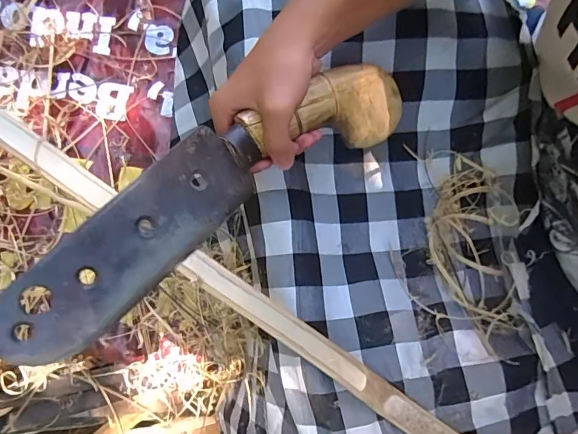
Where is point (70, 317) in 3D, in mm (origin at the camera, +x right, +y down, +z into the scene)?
(-150, 69, 290)

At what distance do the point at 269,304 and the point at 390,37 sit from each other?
276 millimetres

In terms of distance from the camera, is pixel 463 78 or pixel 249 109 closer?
pixel 249 109

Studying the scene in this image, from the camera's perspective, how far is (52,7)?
60.4 cm

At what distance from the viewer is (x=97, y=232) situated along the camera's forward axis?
297 mm

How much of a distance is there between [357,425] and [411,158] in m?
0.254

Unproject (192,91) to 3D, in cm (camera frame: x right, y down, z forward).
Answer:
(-11.8, -15.3, 52.9)

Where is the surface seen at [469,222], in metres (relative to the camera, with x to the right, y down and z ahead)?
(0.177, 0.006, 0.447)

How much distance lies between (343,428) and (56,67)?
58.4cm

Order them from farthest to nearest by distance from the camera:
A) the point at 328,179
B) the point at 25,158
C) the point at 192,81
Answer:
the point at 192,81 > the point at 328,179 > the point at 25,158

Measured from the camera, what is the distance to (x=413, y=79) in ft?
1.431

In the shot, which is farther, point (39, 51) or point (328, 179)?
point (39, 51)

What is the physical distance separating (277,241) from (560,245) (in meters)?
0.239

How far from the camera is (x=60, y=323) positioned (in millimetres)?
288

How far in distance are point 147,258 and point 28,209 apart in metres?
0.358

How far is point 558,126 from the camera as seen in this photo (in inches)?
14.38

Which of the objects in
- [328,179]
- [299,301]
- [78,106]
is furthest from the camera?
[78,106]

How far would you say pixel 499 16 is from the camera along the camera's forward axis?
1.499 feet

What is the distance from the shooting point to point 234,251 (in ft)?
1.676

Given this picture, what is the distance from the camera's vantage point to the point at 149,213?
0.314 meters

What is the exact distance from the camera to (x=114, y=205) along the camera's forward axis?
30.2 centimetres

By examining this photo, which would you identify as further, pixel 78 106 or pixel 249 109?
pixel 78 106

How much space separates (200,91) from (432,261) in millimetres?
324
